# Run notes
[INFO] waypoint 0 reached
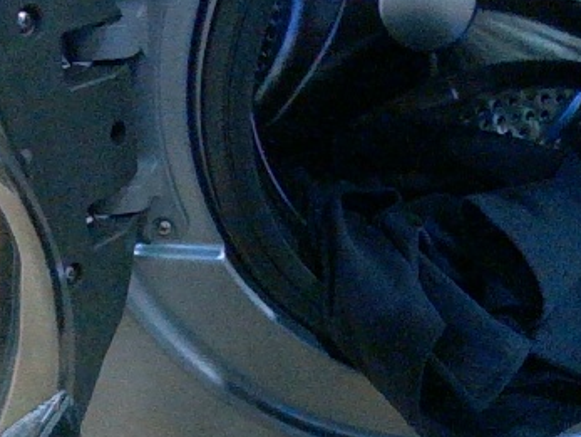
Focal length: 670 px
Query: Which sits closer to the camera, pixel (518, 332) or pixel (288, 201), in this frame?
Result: pixel (518, 332)
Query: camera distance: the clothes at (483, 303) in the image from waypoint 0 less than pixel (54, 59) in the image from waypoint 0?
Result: No
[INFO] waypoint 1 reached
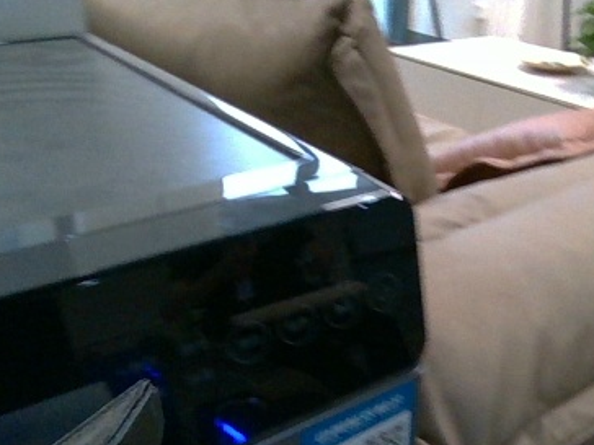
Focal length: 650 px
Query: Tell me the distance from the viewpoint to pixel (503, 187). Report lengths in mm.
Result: 699
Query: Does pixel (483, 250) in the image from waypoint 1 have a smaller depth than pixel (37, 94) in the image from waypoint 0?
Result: No
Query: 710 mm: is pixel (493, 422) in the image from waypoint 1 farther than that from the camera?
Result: No
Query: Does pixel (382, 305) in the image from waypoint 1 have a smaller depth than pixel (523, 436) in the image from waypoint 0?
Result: Yes
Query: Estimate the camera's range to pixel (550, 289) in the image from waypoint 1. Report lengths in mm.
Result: 488
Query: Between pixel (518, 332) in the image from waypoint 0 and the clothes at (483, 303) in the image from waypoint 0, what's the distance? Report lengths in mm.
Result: 28
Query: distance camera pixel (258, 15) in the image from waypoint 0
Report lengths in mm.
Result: 348
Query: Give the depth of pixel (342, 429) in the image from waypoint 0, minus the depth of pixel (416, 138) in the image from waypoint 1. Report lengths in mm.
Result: -300
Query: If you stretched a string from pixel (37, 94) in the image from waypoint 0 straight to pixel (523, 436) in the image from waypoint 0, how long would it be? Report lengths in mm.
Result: 335
